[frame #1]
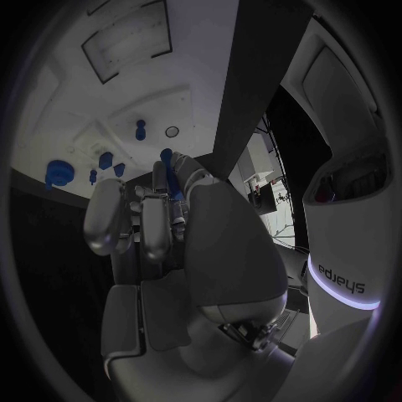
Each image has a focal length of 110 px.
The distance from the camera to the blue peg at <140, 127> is 0.13m.
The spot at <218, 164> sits 0.35m from the camera.
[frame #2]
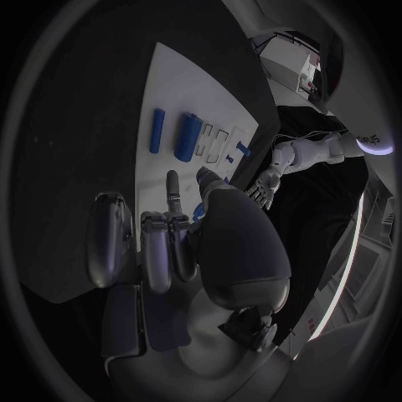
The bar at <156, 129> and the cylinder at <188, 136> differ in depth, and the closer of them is the bar.
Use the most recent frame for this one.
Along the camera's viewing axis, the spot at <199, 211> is 0.41m out.
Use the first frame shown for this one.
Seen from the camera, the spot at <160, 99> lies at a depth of 0.11m.
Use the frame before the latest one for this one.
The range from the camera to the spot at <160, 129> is 0.16m.
